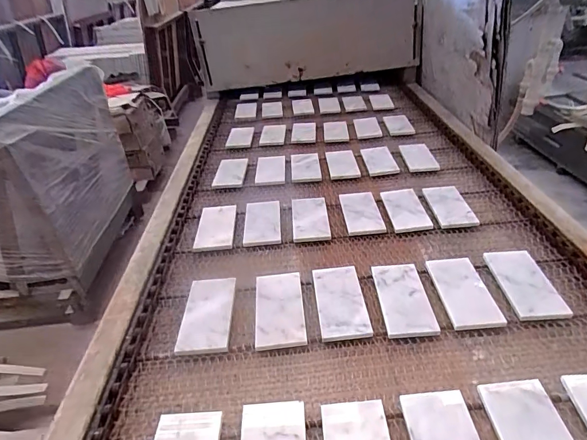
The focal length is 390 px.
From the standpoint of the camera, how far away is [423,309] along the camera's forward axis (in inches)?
24.38

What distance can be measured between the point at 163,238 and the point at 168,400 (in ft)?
1.284

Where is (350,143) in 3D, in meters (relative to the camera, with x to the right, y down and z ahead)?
(0.184, -0.245, 1.249)

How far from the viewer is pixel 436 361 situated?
566mm

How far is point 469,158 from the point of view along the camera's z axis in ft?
3.669

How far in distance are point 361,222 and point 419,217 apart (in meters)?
0.128

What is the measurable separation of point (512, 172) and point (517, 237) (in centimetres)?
30.4

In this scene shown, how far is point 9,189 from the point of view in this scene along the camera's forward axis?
1340 millimetres

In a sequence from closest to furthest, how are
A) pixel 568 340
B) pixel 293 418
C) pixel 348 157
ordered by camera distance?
pixel 293 418, pixel 568 340, pixel 348 157

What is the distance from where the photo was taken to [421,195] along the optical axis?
0.936 m

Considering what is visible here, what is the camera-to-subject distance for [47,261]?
155.3 centimetres

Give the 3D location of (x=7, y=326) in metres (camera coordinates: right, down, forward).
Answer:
(-1.223, 0.456, 1.735)

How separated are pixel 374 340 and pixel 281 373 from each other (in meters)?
0.151

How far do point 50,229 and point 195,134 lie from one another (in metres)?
0.655

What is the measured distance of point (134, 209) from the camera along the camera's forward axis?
2.660 metres

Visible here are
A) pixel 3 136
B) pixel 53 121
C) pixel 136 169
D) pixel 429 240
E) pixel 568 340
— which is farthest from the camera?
pixel 136 169

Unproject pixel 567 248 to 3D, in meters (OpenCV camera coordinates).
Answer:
(0.534, 0.055, 0.738)

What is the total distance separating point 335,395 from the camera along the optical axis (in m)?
0.536

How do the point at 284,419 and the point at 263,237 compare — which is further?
the point at 263,237

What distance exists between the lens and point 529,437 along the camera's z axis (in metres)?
0.443

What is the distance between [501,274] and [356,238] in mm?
283

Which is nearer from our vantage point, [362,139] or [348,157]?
[348,157]

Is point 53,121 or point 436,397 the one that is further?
point 53,121
